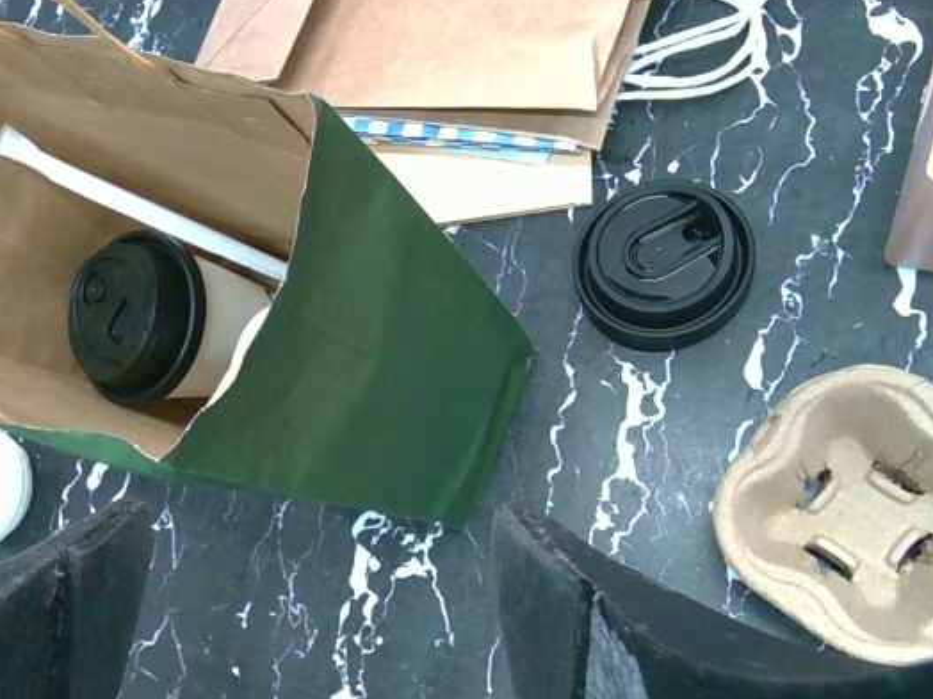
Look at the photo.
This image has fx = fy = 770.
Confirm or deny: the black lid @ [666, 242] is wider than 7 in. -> no
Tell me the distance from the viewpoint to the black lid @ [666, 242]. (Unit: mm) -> Somewhere near 392 mm.
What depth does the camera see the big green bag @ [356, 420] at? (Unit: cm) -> Approximately 28.1 cm.
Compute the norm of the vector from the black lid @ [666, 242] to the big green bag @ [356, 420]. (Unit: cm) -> That's roughly 21.4 cm.
